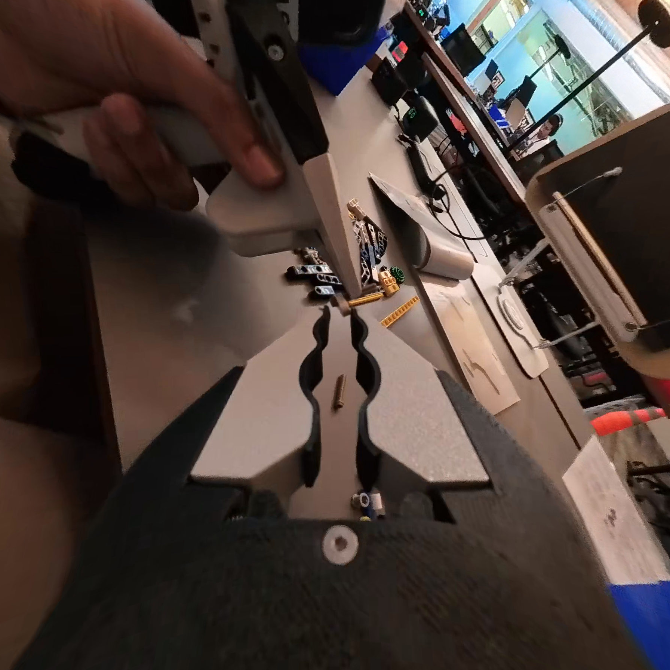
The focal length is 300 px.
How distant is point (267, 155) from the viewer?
5.09 inches

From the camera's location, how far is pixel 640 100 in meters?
4.362

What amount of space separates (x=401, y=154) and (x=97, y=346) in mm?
613

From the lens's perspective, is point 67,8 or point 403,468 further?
point 67,8

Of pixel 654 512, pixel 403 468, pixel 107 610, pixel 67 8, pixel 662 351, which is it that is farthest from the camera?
pixel 654 512

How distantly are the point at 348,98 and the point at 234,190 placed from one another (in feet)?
1.724

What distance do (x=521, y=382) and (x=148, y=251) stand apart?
482 millimetres

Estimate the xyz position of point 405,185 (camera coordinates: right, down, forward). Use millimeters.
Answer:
(122, -254, 511)

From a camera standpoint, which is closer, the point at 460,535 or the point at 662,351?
the point at 460,535

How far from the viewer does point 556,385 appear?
0.554 m

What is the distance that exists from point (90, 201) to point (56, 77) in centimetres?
5.1

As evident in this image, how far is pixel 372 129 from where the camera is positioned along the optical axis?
528 mm

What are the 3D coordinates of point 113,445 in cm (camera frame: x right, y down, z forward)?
(-8.9, 4.5, 12.3)

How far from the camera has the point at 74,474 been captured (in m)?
0.116

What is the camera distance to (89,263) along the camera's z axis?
14.7 cm

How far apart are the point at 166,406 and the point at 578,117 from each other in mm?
7111

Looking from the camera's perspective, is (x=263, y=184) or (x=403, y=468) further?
(x=263, y=184)

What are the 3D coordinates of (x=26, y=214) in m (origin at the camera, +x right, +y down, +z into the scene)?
(-0.144, -0.056, 0.145)

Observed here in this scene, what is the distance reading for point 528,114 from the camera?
13.774ft

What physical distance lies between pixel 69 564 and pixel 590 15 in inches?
306.87

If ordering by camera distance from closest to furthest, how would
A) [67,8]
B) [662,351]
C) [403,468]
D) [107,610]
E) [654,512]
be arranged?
[107,610] → [403,468] → [67,8] → [662,351] → [654,512]

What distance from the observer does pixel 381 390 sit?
0.086 m

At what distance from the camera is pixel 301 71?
11.8cm
